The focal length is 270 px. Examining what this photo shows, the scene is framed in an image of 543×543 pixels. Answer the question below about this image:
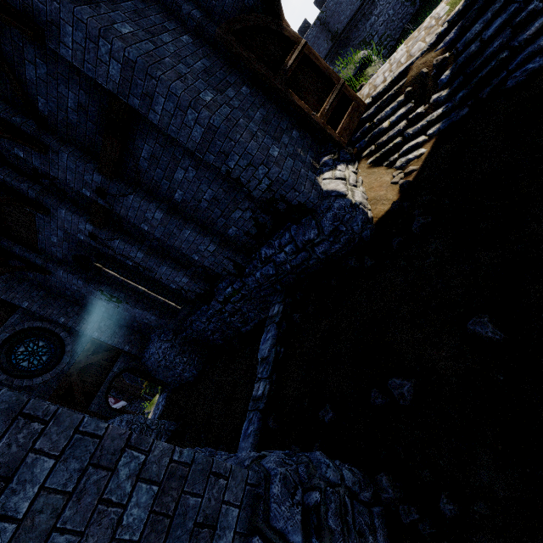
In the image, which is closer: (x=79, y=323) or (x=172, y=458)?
(x=172, y=458)

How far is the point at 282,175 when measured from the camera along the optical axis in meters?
5.09

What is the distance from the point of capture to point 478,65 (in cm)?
488

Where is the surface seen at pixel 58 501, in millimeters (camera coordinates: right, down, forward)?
(-1396, 1502, 1776)

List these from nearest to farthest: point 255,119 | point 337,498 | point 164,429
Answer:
point 337,498 → point 255,119 → point 164,429

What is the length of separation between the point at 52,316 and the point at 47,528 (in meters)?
13.1

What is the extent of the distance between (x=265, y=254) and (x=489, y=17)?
6.09 meters

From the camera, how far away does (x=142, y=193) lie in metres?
6.49

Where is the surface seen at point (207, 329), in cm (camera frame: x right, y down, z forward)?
(-246, 223, 1042)

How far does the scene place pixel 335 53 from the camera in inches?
1061

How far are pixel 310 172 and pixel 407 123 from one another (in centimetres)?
256

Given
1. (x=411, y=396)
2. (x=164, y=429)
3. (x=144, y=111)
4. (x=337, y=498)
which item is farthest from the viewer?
(x=164, y=429)

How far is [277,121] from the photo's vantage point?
6488 millimetres

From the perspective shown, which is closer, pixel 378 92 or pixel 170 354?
pixel 378 92

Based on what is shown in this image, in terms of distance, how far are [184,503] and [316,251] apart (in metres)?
4.66

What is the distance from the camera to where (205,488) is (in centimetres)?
226

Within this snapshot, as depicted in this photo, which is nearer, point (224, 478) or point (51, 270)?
point (224, 478)

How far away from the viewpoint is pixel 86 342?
12.4 m

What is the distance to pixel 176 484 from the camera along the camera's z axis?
216cm

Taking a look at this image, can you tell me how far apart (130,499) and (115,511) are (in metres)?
0.10

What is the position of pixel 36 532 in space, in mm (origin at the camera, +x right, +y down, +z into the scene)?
(-1445, 1608, 1673)

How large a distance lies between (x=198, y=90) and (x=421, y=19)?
28202 millimetres

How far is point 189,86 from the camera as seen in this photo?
4.58 m
